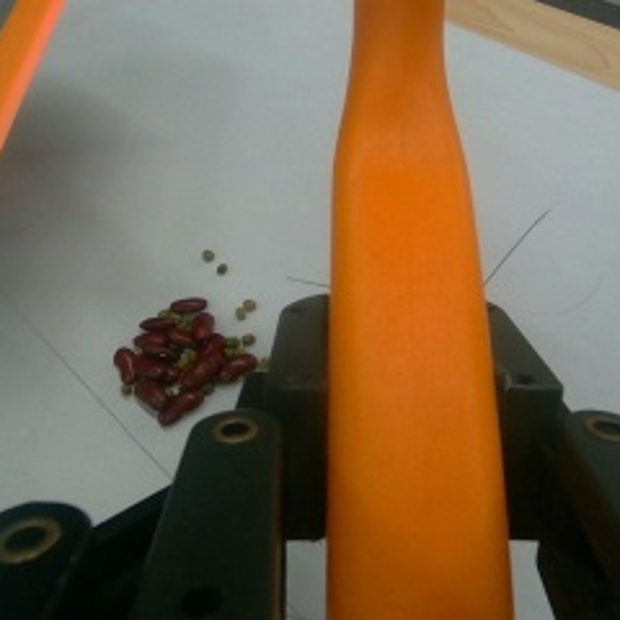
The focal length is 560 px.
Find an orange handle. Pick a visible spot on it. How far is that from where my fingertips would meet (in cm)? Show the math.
Where the fingertips would meet: at (381, 342), depth: about 11.2 cm
Orange handle: at (417, 492), depth: about 6.9 cm
Ahead = object depth - fingertip depth = 6.9 - 11.2 = -4.3 cm
Right of the fingertips: about 0.1 cm
Down from the fingertips: about 1.6 cm
Total distance = sqrt(ahead^2 + right^2 + down^2) = sqrt((-4.3)^2 + 0.1^2 + 1.6^2) = 4.6 cm
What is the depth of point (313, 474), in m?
0.08
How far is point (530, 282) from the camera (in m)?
0.23
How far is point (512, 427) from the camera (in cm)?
7.8
